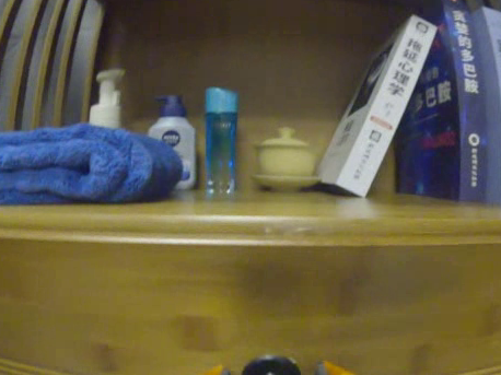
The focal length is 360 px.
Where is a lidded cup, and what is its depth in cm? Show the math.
Location: (286, 155)
Edge pixels: (256, 159), (316, 159)
Size in the image = 316 - 256 = 60 px
Physical size ≈ 7.0 cm
Depth = focal length × physical size / size in the image = 360 × 7.0 / 60 = 42.0 cm
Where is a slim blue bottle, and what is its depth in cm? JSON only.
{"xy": [221, 138], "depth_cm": 41.4}
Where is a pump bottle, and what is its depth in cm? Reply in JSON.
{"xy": [107, 101], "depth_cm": 40.6}
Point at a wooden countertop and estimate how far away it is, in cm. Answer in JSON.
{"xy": [266, 218], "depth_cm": 15.6}
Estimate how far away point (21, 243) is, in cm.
13.8
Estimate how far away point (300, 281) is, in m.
0.15
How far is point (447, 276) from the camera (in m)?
0.15
